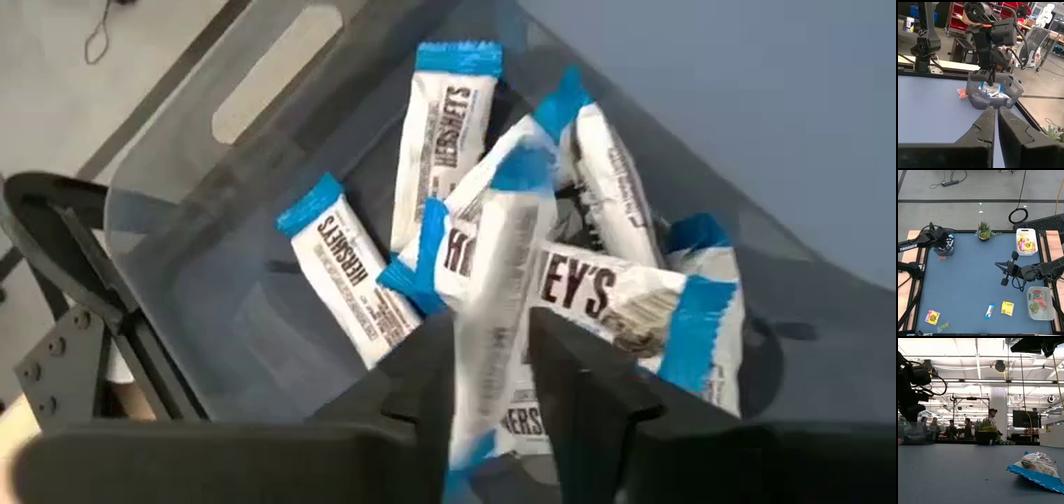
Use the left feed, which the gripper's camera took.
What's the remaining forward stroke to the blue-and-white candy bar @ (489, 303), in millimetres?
about 16 mm
